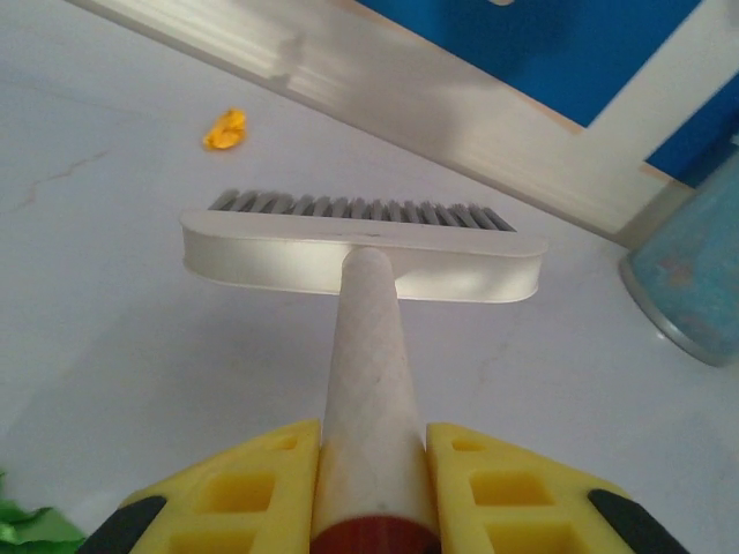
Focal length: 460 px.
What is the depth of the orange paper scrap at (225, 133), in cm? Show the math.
Physical size ≈ 3.7 cm
Opposite edges: (225, 112), (225, 149)
Size in pixels = 149 - 112 = 37 px
Distance from the camera = focal length · physical size / size in pixels = 460 · 3.7 / 37 = 46.0 cm
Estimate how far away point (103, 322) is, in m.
0.274
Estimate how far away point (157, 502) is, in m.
0.065
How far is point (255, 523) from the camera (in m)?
0.061
